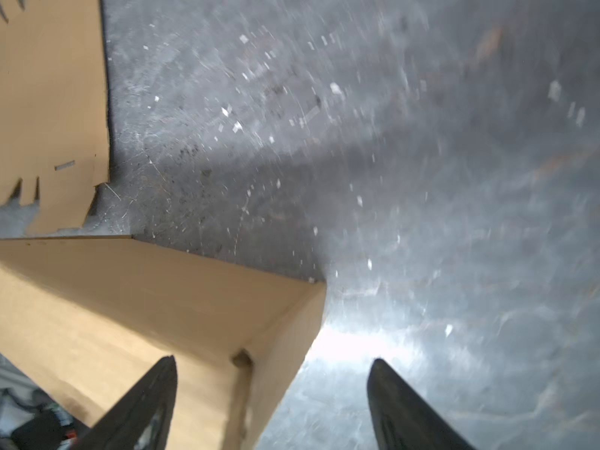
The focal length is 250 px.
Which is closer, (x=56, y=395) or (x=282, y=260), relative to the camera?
(x=56, y=395)

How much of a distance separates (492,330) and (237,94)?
31.9cm

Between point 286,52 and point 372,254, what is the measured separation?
8.36 inches

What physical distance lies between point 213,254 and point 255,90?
182mm

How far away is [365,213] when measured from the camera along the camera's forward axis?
24.6cm

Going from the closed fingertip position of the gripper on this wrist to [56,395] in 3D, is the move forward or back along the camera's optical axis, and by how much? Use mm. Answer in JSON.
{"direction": "forward", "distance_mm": 45}

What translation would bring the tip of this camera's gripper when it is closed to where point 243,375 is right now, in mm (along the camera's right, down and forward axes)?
(-12, 8, 9)

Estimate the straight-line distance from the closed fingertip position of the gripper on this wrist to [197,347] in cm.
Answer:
3.8

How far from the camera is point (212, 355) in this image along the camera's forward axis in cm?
10.6

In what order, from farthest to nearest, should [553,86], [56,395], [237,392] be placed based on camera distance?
[553,86]
[56,395]
[237,392]

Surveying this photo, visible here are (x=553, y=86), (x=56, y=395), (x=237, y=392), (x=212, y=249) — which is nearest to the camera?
(x=237, y=392)

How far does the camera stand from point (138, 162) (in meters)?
0.327

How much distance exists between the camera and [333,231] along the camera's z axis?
0.838 ft

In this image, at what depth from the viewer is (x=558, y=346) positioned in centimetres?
21.1

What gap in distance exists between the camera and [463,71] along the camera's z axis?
0.223 metres

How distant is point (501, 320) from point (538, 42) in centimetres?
19.8

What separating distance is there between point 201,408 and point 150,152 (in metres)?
0.317

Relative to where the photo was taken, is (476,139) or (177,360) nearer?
(177,360)

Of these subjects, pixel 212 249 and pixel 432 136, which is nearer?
pixel 432 136

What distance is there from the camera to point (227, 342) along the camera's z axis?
0.386 feet

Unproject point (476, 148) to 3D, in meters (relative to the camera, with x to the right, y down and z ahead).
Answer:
(0.140, -0.058, 0.222)

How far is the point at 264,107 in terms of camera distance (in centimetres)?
27.2

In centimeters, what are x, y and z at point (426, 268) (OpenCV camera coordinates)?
(10.8, 3.6, 23.4)

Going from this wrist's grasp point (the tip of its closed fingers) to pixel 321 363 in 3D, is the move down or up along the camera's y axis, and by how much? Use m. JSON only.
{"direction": "down", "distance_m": 0.083}

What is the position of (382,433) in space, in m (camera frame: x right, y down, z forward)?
(0.026, 0.063, 0.085)

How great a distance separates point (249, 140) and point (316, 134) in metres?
0.076

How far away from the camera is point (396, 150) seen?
238 millimetres
